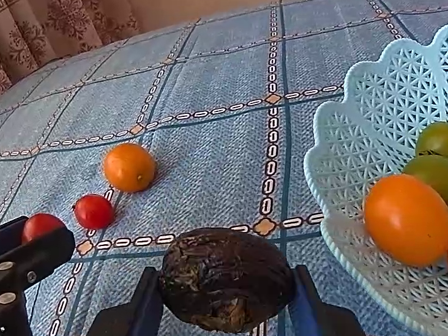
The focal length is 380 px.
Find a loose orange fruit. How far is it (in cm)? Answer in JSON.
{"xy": [130, 166], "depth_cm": 26.3}
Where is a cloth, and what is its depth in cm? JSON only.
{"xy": [168, 82], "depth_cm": 38.6}
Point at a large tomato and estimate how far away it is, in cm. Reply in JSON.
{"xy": [41, 226], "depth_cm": 17.8}
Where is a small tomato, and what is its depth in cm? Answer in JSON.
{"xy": [93, 211], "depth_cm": 25.3}
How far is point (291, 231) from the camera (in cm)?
21.1
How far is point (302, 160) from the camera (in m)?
0.25
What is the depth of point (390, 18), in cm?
35.4
